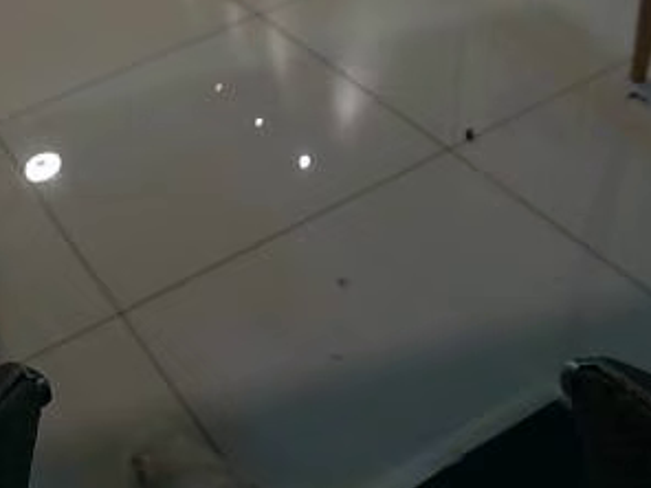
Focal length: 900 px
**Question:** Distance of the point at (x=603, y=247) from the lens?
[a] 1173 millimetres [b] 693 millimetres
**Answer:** [a] 1173 millimetres

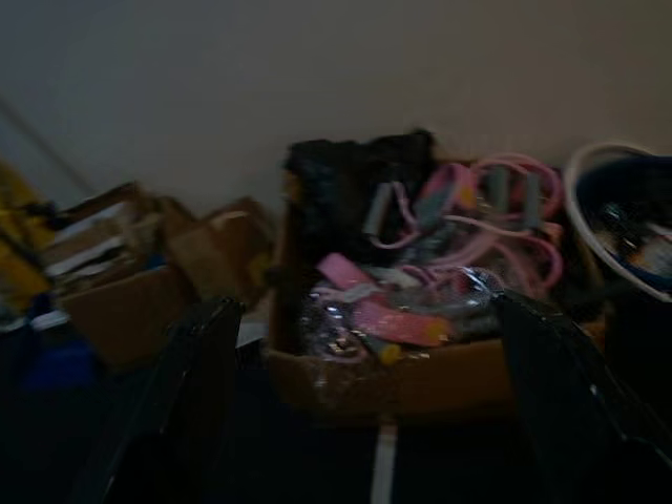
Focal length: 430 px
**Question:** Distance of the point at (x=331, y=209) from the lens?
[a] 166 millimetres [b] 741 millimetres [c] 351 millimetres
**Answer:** [b] 741 millimetres

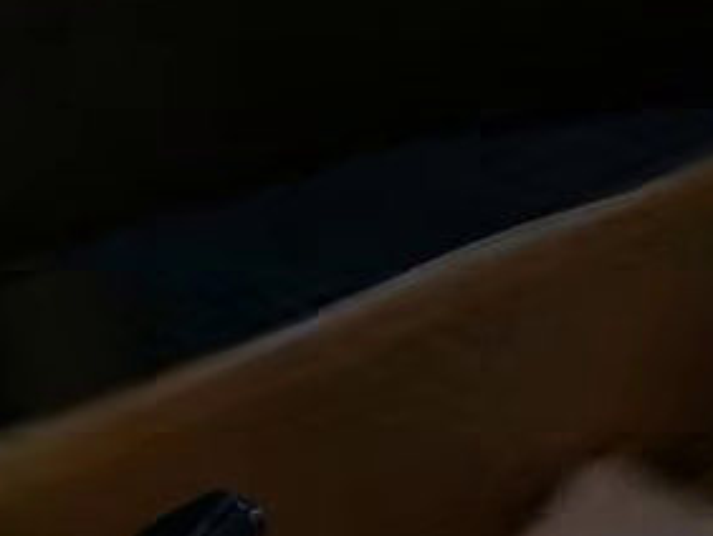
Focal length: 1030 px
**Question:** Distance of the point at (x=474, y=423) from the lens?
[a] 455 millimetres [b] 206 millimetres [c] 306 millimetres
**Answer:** [c] 306 millimetres

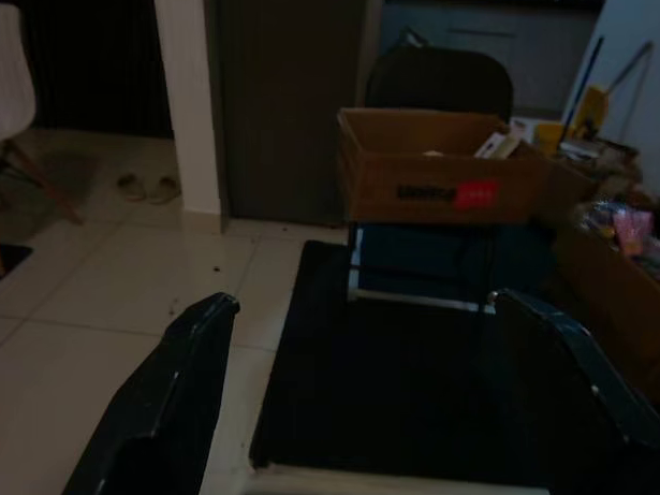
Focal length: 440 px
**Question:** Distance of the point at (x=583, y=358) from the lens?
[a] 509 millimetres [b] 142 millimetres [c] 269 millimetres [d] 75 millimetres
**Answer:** [d] 75 millimetres

